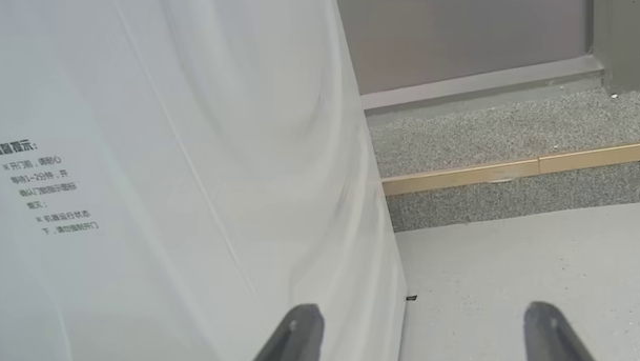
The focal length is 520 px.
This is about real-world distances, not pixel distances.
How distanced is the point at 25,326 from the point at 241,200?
15.0cm

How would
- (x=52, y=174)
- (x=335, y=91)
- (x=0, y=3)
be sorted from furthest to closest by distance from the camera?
(x=335, y=91), (x=52, y=174), (x=0, y=3)

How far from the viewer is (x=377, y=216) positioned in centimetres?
69.3

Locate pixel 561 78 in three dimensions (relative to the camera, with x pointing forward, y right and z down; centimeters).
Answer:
(107.7, 51.6, -22.5)

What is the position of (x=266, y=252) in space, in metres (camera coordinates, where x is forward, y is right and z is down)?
(0.366, -0.036, 0.049)

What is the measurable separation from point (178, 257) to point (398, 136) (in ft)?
2.895

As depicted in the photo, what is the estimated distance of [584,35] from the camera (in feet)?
3.617

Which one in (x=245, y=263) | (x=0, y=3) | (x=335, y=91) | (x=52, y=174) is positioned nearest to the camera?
(x=0, y=3)

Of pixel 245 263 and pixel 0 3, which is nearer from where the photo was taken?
pixel 0 3

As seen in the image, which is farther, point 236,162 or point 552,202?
point 552,202

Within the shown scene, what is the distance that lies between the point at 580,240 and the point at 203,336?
0.719 meters

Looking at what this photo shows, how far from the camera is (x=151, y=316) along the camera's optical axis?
0.943ft

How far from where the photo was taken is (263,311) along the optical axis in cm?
34.5

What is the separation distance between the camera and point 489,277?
31.36 inches

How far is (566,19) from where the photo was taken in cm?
109.7

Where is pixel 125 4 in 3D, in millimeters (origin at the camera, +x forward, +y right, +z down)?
(268, -87, -79)

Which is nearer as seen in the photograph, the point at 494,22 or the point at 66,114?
the point at 66,114

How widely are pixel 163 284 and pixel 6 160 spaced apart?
0.085 m

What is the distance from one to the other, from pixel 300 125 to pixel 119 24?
21.6 centimetres

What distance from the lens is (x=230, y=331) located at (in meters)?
0.306

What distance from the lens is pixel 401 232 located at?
989mm

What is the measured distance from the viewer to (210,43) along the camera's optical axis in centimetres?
33.8

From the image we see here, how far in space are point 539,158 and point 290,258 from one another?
0.626 m
